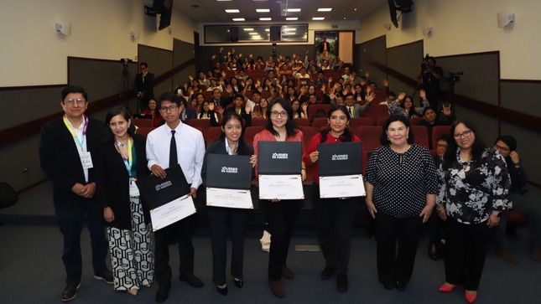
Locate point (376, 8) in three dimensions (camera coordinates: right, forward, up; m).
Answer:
(3.94, 14.29, 5.35)

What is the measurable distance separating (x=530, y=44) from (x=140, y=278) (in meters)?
6.04

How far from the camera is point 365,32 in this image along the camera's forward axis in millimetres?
16359

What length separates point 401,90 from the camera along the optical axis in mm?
11789

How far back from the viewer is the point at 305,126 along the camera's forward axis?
5527mm

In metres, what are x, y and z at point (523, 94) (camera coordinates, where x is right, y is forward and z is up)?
(3.81, 5.75, 0.87)

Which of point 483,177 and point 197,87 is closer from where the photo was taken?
point 483,177

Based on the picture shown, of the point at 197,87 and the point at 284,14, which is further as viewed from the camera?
the point at 284,14

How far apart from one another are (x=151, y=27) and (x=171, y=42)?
213 centimetres

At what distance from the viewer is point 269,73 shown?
1376 cm

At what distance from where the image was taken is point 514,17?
592 centimetres

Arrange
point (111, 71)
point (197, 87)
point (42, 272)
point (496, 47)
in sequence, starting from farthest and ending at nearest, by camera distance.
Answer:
point (197, 87) > point (111, 71) > point (496, 47) > point (42, 272)

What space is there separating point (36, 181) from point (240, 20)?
520 inches

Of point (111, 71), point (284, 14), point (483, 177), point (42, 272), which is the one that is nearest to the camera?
point (483, 177)

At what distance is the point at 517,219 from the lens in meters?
3.75

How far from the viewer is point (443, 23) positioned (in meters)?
8.61

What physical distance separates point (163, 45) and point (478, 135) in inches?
445

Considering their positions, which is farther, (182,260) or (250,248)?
(250,248)

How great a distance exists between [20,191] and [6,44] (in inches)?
79.2

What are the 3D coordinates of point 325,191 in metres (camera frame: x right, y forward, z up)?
(0.38, 2.69, -0.28)

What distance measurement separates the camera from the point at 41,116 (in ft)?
19.1

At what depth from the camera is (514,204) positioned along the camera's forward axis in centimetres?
366

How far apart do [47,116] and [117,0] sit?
4.06 m
